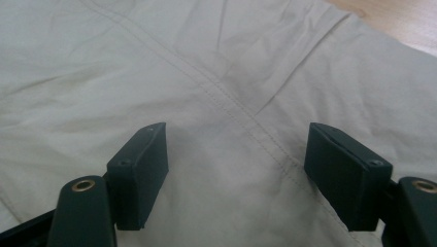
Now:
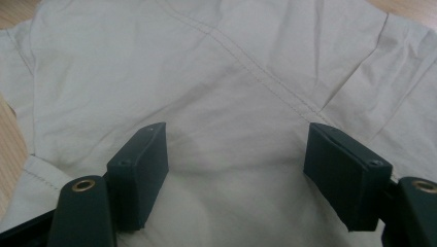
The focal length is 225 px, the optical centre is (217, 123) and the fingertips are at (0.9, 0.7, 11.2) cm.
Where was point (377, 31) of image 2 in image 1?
[283, 8]
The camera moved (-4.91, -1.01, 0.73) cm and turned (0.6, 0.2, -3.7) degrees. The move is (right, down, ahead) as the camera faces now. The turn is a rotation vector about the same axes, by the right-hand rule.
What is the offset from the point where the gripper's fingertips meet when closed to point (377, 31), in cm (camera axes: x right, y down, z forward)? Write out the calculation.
Match in image 1: (283, 8)
Lens distortion: small
Without the rotation = (283, 8) rotated by (-0.6, -0.2, 3.7) degrees = (289, 16)
Shift in x = 289 - 377 = -88 px
Pixels from centre = 289 - 217 = 72 px
Depth = (focal length × move right - pixels from centre × move ahead) / shift = (225 × (-4.91) - 72 × 0.73) / (-88) = (-1104.75 - 52.56) / (-88) = -1157.31 / (-88) = 13.2 cm
Right of the camera = (x - centre x) × depth / focal length = (377 - 217) × 13.2 / 225 = 9.4 cm
Down from the camera = (y - centre y) × depth / focal length = (31 - 123) × 13.2 / 225 = -5.4 cm
From the fingertips = (right, down, depth) - fingertips = (9.4, -5.4, 13.2) - (0.9, 0.7, 11.2) = (8.5, -6.1, 2.0) cm
Would closing now pinch that exact spot? no
